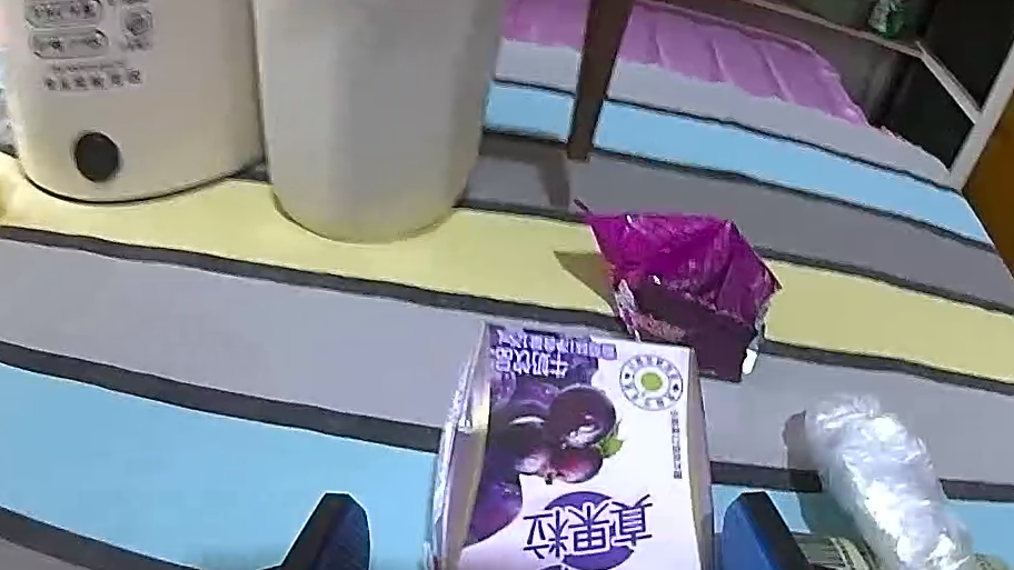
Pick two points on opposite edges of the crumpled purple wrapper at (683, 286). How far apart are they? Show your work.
Real span ≈ 5.1 cm
Edge pixels: (600, 257), (765, 316)
Apparent span = √((765 − 600)² + (316 − 257)²) = 175 px
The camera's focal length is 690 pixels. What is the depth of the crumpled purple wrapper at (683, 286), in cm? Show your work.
Depth = focal length × real span ÷ apparent span = 690 × 5.1 ÷ 175 = 20.1 cm
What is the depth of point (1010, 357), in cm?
24.5
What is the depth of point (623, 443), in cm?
13.6
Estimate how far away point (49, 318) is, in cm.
17.1
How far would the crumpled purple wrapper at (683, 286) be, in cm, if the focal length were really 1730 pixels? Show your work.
Depth = focal length × real span ÷ apparent span = 1730 × 5.1 ÷ 175 = 50.4 cm
